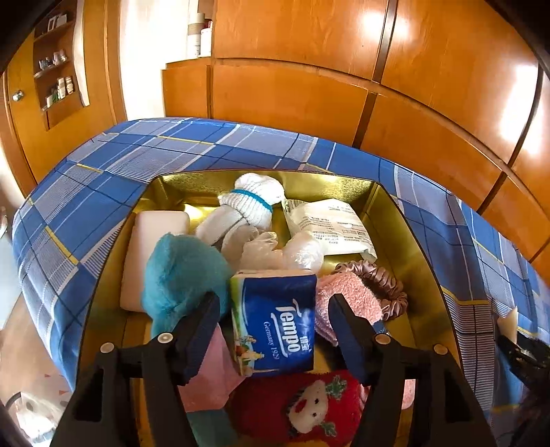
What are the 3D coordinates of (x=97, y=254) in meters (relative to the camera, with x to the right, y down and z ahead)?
(-0.204, 0.016, 0.182)

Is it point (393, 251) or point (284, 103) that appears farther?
point (284, 103)

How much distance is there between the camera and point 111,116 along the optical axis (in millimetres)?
1059

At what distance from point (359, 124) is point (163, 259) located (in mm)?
442

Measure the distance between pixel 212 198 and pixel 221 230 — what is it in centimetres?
7.5

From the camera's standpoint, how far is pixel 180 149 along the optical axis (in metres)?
0.347

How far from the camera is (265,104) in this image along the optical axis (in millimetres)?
416

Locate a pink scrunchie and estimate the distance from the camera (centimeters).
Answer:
(382, 279), 17.9 centimeters

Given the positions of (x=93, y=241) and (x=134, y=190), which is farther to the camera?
(x=134, y=190)

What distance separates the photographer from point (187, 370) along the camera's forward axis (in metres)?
0.061

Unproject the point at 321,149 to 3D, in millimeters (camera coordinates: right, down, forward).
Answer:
(91, -173, 369)

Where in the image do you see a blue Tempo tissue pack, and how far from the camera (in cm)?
(275,327), 12.1 cm

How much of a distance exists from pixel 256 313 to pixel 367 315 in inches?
3.06

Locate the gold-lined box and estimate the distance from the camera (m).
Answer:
(409, 241), 0.179 m

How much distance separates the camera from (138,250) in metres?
0.159

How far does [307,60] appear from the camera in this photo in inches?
12.09

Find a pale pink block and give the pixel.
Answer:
(148, 248)

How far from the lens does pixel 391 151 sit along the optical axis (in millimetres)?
381

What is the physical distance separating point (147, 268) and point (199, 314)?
0.048m

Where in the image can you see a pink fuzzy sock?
(347,299)

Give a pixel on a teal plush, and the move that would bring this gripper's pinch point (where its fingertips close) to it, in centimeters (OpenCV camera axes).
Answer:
[179, 275], offset (-5.0, -1.6, -2.7)

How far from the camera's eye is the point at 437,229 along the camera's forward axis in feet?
0.880

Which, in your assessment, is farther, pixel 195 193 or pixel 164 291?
pixel 195 193
